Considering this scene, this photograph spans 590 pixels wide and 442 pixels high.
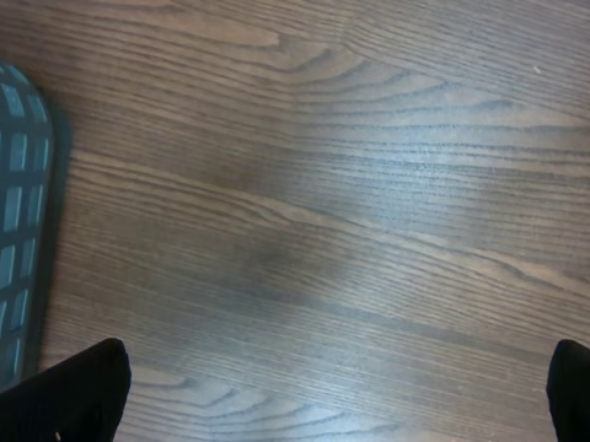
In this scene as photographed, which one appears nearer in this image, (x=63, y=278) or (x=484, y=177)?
(x=484, y=177)

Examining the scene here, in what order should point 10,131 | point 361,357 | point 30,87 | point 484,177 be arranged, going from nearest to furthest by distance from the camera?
point 10,131 < point 30,87 < point 484,177 < point 361,357

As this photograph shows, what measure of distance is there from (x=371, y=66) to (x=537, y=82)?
131mm

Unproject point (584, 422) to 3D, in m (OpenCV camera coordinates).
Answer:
(0.057, 0.040, 0.073)

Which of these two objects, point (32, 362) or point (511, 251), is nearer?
point (511, 251)

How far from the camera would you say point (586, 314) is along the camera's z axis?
31.2 cm

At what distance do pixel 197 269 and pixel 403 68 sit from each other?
228mm

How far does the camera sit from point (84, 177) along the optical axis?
1.081ft

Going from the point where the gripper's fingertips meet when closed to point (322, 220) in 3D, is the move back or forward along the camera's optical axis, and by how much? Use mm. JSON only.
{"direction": "forward", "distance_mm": 224}

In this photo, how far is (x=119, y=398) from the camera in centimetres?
9.7

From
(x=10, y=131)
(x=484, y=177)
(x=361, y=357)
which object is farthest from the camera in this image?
(x=361, y=357)

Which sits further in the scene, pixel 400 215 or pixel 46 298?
pixel 46 298

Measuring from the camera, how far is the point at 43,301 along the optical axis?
1.130 feet

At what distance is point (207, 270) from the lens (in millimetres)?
331

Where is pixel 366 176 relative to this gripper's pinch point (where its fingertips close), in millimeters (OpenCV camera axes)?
(49, -69, 217)

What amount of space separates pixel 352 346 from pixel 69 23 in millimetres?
334

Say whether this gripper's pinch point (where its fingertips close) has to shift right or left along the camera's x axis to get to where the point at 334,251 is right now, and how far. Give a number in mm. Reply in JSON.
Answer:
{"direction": "right", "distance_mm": 25}

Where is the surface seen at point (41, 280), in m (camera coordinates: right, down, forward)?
(-0.205, 0.049, 0.343)

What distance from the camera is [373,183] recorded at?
0.312 metres

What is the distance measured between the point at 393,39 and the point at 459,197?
0.132 m

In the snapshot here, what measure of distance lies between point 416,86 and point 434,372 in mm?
236

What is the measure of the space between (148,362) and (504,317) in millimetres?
301

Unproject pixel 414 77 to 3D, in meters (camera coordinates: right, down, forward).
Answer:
(0.093, -0.110, 0.300)

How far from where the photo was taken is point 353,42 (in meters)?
0.301

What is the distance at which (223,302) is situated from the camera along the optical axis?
1.093ft

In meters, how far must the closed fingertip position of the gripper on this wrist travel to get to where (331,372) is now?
0.258

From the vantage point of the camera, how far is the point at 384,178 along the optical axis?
311 mm
